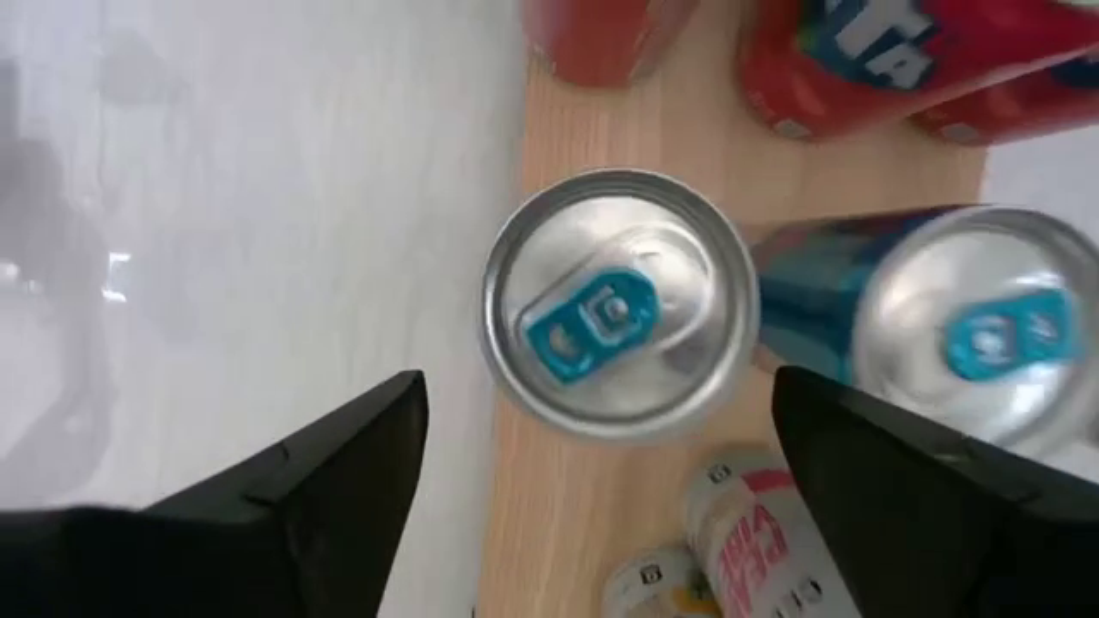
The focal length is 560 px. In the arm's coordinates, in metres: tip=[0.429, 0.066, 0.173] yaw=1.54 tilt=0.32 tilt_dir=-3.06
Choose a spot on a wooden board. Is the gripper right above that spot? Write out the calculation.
Wooden board: at (586, 495)
Spot straight below the gripper: (598, 404)
Offset right in the picture: about 0.003 m
Offset up in the picture: about -0.067 m
Picture right, in the arm's axes = (cos(yaw), sin(yaw)) = (cos(1.54), sin(1.54)) = (0.031, 1.000)
Picture up, in the arm's axes = (-sin(yaw), cos(yaw)) = (-1.000, 0.031)
Move = offset right * picture right + offset up * picture up = 0.003 * (0.031, 1.000) + (-0.067) * (-1.000, 0.031) = (0.067, 0.001) m
New position = tip + move = (0.429, 0.066) + (0.067, 0.001) = (0.496, 0.067) m
Length of the move = sqrt(0.067^2 + 0.001^2) = 0.067 m
Lined up (within 0.02 m)? 0.067 >= 0.02, so no
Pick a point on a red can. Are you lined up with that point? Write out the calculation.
Red can: at (852, 62)
Spot straight below the gripper: (598, 404)
Offset right in the picture: about 0.071 m
Offset up in the picture: about 0.085 m
Picture right, in the arm's axes = (cos(yaw), sin(yaw)) = (cos(1.54), sin(1.54)) = (0.031, 1.000)
Picture up, in the arm's axes = (-sin(yaw), cos(yaw)) = (-1.000, 0.031)
Move = offset right * picture right + offset up * picture up = 0.071 * (0.031, 1.000) + 0.085 * (-1.000, 0.031) = (-0.083, 0.074) m
New position = tip + move = (0.429, 0.066) + (-0.083, 0.074) = (0.346, 0.140) m
Length of the move = sqrt((-0.083)^2 + 0.074^2) = 0.111 m
Lined up (within 0.02 m)? 0.111 >= 0.02, so no
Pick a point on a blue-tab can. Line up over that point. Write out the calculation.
Blue-tab can: at (929, 302)
Spot straight below the gripper: (598, 404)
Offset right in the picture: about 0.061 m
Offset up in the picture: about 0.021 m
Picture right, in the arm's axes = (cos(yaw), sin(yaw)) = (cos(1.54), sin(1.54)) = (0.031, 1.000)
Picture up, in the arm's axes = (-sin(yaw), cos(yaw)) = (-1.000, 0.031)
Move = offset right * picture right + offset up * picture up = 0.061 * (0.031, 1.000) + 0.021 * (-1.000, 0.031) = (-0.019, 0.062) m
New position = tip + move = (0.429, 0.066) + (-0.019, 0.062) = (0.410, 0.128) m
Length of the move = sqrt((-0.019)^2 + 0.062^2) = 0.065 m
Lined up before the move (within 0.02 m)? 0.065 >= 0.02, so no
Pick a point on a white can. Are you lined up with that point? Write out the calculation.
White can: at (752, 534)
Spot straight below the gripper: (598, 404)
Offset right in the picture: about 0.055 m
Offset up in the picture: about -0.056 m
Picture right, in the arm's axes = (cos(yaw), sin(yaw)) = (cos(1.54), sin(1.54)) = (0.031, 1.000)
Picture up, in the arm's axes = (-sin(yaw), cos(yaw)) = (-1.000, 0.031)
Move = offset right * picture right + offset up * picture up = 0.055 * (0.031, 1.000) + (-0.056) * (-1.000, 0.031) = (0.058, 0.053) m
New position = tip + move = (0.429, 0.066) + (0.058, 0.053) = (0.487, 0.119) m
Length of the move = sqrt(0.058^2 + 0.053^2) = 0.079 m
Lined up (within 0.02 m)? 0.079 >= 0.02, so no
